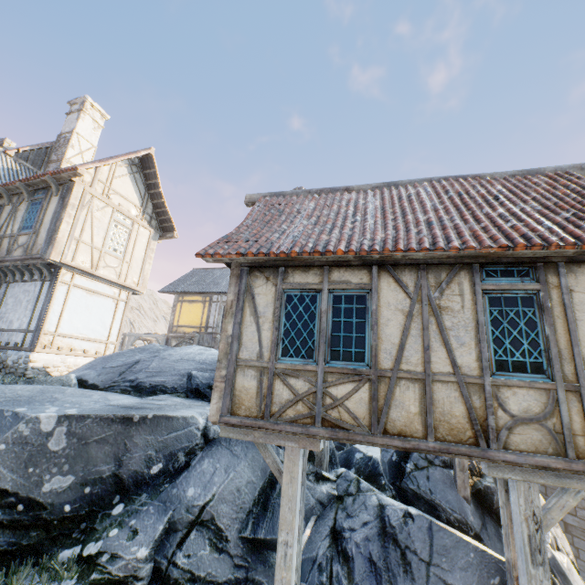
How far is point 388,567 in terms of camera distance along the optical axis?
17.4 ft

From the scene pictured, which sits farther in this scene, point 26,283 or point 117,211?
point 117,211

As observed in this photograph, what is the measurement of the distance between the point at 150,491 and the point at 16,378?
22.7 feet

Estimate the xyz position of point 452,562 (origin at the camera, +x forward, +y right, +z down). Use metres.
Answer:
(4.90, 2.67, 4.53)

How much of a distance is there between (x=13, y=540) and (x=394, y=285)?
7.19 meters

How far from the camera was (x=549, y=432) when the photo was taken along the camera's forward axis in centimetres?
394

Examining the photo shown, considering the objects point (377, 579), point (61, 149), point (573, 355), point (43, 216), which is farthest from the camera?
point (61, 149)

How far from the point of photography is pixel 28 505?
14.8 feet

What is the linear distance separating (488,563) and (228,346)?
18.1 feet

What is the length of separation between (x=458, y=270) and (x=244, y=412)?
4305mm

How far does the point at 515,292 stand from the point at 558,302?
1.81 feet

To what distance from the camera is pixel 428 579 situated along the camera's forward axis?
4.90 metres

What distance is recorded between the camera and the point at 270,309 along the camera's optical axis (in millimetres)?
5453

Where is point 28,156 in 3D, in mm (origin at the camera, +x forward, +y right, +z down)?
(14828, -13368, -6881)

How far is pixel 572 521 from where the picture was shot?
12164mm

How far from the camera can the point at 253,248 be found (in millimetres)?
5504

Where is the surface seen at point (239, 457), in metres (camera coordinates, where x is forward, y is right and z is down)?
(5.98, -1.09, 3.37)

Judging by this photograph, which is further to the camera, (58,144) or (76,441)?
(58,144)

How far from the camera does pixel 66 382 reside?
6590 mm

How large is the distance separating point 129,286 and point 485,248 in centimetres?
1272

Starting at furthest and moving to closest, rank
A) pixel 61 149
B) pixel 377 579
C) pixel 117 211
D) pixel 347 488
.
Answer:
pixel 61 149, pixel 117 211, pixel 347 488, pixel 377 579

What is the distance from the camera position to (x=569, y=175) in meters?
6.61
